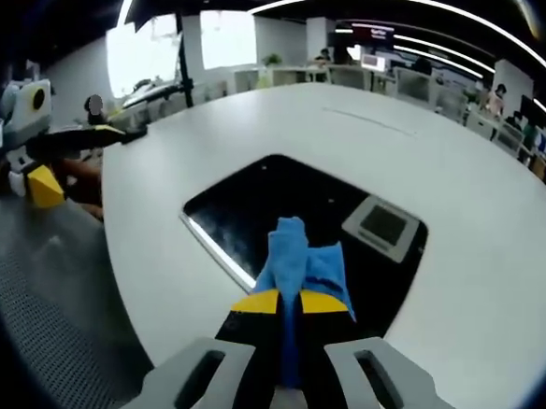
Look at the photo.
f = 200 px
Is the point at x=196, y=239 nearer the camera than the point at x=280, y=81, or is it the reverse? the point at x=196, y=239
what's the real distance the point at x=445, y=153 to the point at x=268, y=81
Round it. around 154 inches
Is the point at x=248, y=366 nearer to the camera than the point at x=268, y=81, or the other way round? the point at x=248, y=366
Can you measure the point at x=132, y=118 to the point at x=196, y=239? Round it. around 85 inches
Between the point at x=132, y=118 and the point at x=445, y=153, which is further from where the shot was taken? the point at x=132, y=118
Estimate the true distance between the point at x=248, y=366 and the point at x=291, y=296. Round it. around 2 inches
